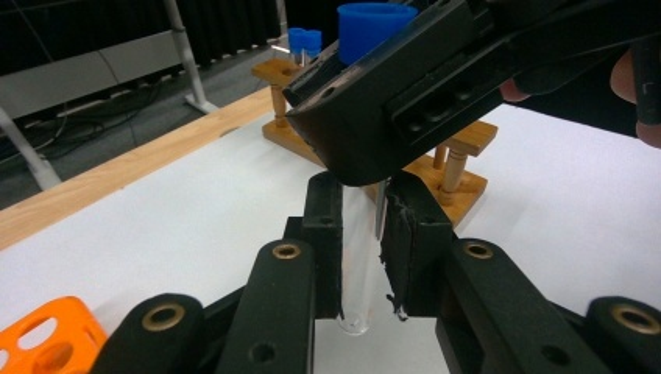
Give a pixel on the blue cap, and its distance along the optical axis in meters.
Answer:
(373, 25), 0.069 meters

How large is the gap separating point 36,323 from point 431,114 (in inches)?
9.15

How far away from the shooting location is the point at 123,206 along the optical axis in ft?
1.049

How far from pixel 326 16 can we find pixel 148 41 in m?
0.811

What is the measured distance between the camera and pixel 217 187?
337mm

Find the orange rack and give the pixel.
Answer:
(47, 340)

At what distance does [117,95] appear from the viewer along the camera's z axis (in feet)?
6.246

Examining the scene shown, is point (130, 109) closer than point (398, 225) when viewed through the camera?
No

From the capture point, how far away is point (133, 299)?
0.244 meters

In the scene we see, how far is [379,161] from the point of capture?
0.073 meters

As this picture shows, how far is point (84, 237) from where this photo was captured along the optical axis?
0.957 ft

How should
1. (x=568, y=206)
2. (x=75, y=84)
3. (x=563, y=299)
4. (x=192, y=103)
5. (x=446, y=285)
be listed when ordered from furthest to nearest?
(x=192, y=103)
(x=75, y=84)
(x=568, y=206)
(x=563, y=299)
(x=446, y=285)

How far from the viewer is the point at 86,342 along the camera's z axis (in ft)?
0.564

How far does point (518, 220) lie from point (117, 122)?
1892 mm

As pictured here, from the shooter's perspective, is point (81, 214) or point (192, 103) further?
point (192, 103)

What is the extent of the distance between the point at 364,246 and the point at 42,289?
28.4 centimetres

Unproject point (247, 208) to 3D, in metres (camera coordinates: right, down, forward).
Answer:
(-0.076, 0.019, 0.313)

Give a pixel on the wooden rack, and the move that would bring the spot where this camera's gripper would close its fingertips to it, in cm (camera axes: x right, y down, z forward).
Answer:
(435, 167), offset (9.1, -2.5, 21.0)

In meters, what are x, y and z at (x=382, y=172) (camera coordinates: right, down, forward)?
(0.012, -0.003, 0.075)

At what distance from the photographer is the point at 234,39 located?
7.469ft
